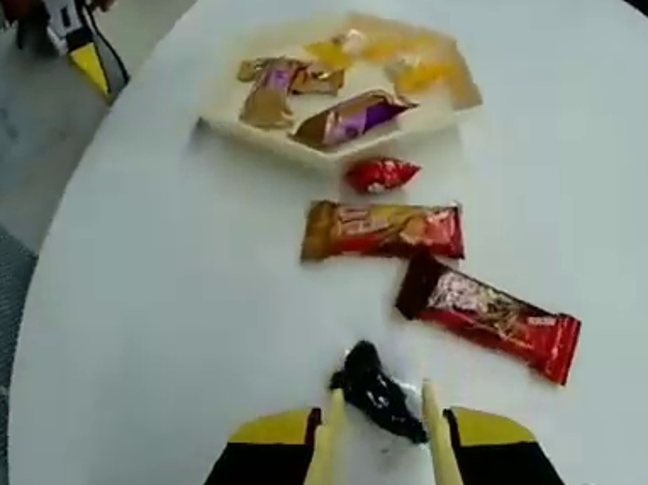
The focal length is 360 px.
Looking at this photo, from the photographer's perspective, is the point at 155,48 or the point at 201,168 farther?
the point at 155,48

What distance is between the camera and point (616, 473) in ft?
0.343

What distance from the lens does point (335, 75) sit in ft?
0.852

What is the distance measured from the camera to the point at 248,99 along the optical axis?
241 mm

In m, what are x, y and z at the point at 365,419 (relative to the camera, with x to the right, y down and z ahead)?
(0.016, 0.077, 0.142)

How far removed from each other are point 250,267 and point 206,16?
427 mm

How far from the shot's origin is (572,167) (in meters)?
0.218

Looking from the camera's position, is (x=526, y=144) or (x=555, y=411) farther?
(x=526, y=144)

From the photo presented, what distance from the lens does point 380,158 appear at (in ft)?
0.663

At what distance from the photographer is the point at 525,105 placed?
0.260 metres

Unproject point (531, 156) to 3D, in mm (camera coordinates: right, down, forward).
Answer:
(149, -65, 224)

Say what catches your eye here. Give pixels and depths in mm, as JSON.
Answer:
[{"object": "red bar", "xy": [486, 319], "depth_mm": 149}, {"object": "small red candy", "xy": [384, 172], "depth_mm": 198}, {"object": "orange bar", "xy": [380, 233], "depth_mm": 180}, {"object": "small black wrapped candy", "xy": [377, 392], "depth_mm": 140}]

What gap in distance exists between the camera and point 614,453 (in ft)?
0.364

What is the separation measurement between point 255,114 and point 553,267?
8.54 inches

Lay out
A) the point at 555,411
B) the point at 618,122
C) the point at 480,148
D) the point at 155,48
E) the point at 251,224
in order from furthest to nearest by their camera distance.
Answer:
the point at 155,48
the point at 618,122
the point at 480,148
the point at 251,224
the point at 555,411

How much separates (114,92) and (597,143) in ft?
1.595

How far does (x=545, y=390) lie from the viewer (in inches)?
5.42

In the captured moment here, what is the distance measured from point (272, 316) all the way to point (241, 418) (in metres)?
0.052
